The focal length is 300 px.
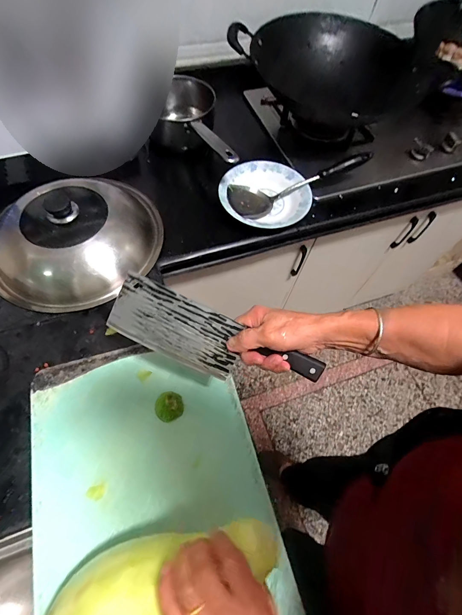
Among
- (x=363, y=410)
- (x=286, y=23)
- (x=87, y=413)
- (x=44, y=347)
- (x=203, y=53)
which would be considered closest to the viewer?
(x=87, y=413)

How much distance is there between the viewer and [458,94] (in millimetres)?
782

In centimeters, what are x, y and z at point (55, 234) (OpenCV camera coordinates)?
(-30.9, -12.9, 53.5)

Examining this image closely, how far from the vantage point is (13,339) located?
0.50m

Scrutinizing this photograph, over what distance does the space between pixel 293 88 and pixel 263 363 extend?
888mm

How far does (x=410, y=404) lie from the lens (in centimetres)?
124.0

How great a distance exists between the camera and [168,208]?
87.7 cm

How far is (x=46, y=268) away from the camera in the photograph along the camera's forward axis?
54.1 centimetres

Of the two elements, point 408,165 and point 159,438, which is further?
point 408,165

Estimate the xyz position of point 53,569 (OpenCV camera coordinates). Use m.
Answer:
(-0.214, 0.317, 0.366)

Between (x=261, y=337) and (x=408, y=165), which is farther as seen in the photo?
(x=408, y=165)

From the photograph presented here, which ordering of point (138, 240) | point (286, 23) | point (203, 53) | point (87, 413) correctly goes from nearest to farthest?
1. point (87, 413)
2. point (138, 240)
3. point (286, 23)
4. point (203, 53)

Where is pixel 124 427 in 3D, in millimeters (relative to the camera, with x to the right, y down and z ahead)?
(-154, 173, 439)

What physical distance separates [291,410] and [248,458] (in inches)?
33.69

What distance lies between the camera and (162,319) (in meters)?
0.40

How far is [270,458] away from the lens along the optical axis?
1.15 m

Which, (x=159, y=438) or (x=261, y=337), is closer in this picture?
(x=261, y=337)

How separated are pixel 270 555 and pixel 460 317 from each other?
0.32 m

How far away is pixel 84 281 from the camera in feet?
1.86

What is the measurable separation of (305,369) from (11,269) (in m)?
0.52

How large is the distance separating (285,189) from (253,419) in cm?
89.4

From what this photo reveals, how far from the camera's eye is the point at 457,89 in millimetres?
760

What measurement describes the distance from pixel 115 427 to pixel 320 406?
1.00 metres
